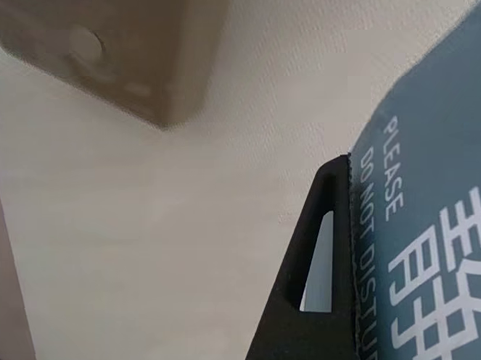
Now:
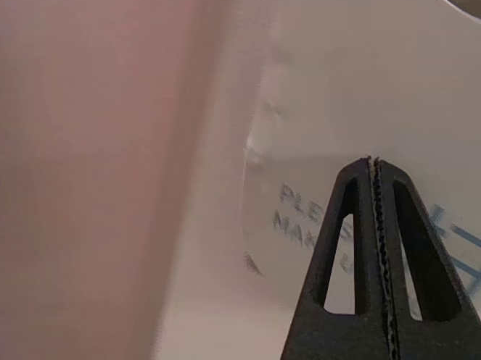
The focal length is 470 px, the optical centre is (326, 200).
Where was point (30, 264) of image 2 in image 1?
out of view
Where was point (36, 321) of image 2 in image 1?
out of view
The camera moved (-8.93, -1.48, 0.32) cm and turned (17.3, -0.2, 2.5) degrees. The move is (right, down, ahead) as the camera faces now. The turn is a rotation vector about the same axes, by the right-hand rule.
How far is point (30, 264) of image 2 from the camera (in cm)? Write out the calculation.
Same point in image 1: out of view, so can't triangulate
Estimated depth ≈ 37.4 cm
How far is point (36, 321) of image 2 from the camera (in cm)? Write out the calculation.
Same point in image 1: out of view, so can't triangulate
Estimated depth ≈ 40.4 cm
